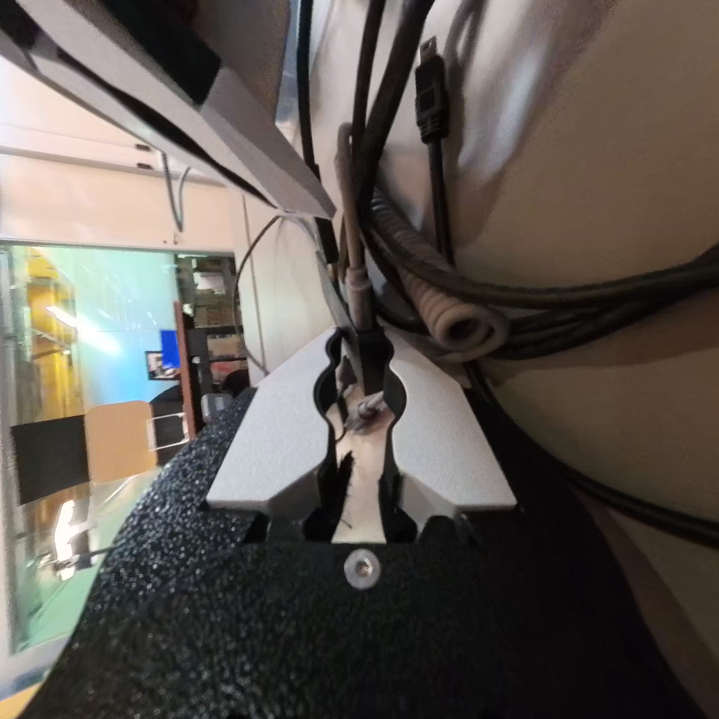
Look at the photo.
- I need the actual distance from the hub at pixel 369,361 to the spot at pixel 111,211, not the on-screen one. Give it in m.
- Somewhere around 4.603 metres.
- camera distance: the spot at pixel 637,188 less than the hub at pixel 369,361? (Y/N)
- Y
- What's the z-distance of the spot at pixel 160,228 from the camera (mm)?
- 3575 millimetres, roughly.
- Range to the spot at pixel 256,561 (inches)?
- I'd say 2.0 inches.
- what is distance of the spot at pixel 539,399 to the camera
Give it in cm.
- The camera is 9.2 centimetres from the spot at pixel 539,399.
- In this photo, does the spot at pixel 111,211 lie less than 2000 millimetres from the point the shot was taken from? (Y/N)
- N
